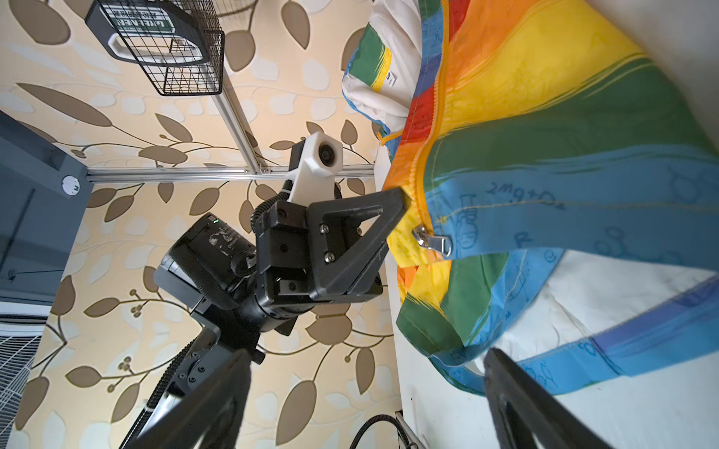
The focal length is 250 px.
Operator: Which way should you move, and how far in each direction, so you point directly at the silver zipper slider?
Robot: Shift 4.1 centimeters right and 0.7 centimeters up.
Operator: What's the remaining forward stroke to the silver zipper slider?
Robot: About 6.8 centimeters.
